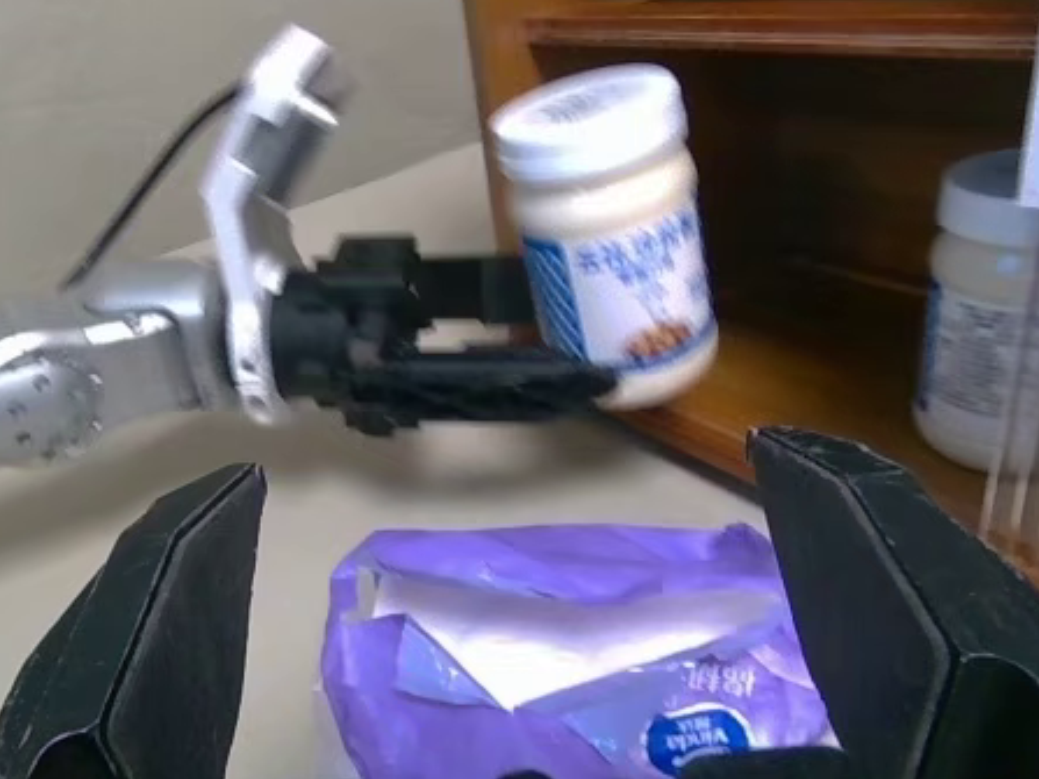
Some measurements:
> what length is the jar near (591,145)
11.3 centimeters
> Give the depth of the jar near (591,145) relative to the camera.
26.8 centimeters
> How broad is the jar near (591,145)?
5.6 centimeters
